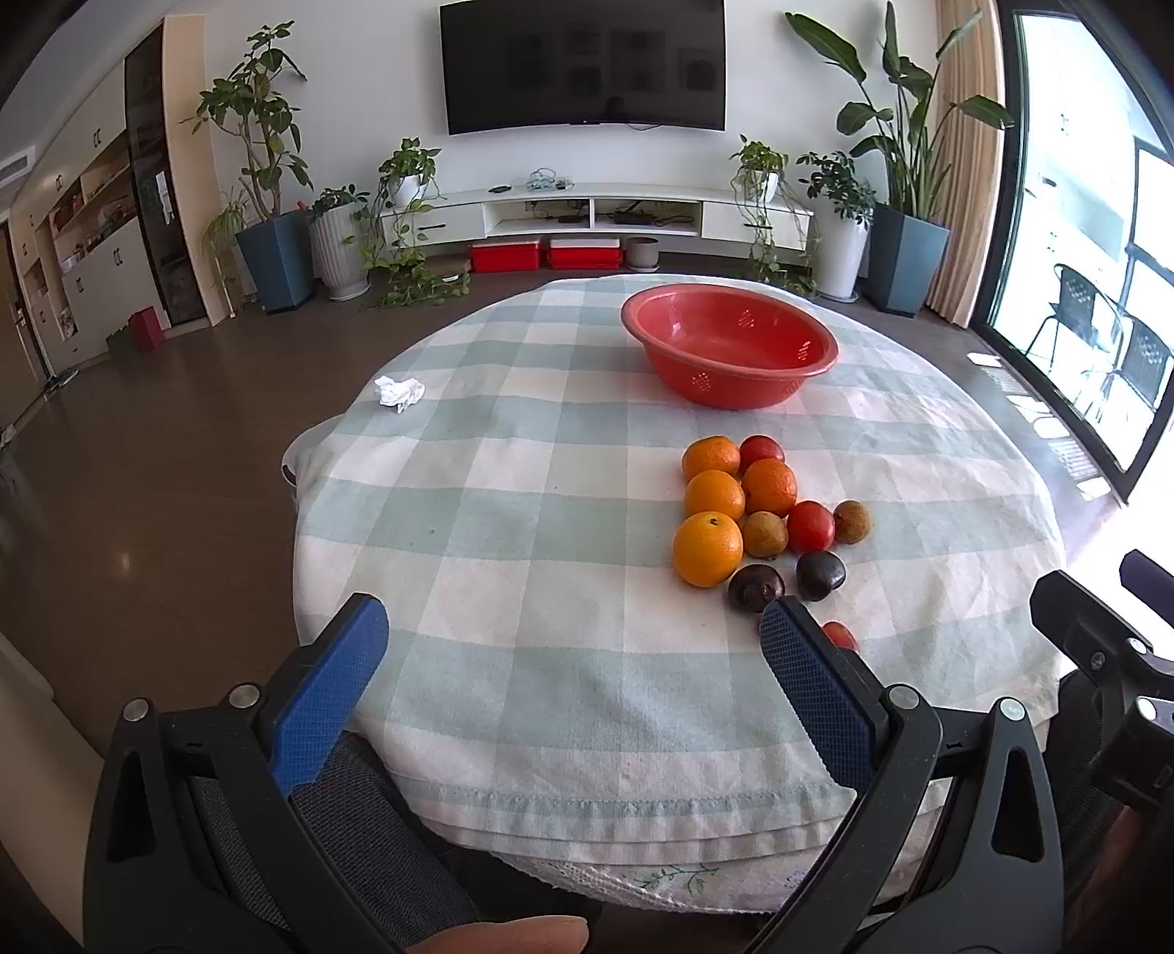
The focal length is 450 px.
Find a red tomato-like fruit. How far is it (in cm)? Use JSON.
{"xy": [808, 521], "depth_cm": 23.8}
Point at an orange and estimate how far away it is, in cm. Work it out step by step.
Pixel: (706, 544)
Edge pixels: (707, 511), (707, 587)
Apparent size = 587 - 511 = 76 px
True size ~ 4.0 cm
Depth = focal length * true size / apparent size = 450 * 4.0 / 76 = 23.7 cm
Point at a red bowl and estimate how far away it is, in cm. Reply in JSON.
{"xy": [731, 349], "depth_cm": 44.0}
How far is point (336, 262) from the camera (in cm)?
189.6
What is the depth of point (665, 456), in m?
0.321
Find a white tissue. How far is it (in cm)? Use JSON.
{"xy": [397, 395], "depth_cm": 36.2}
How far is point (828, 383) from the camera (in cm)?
40.1
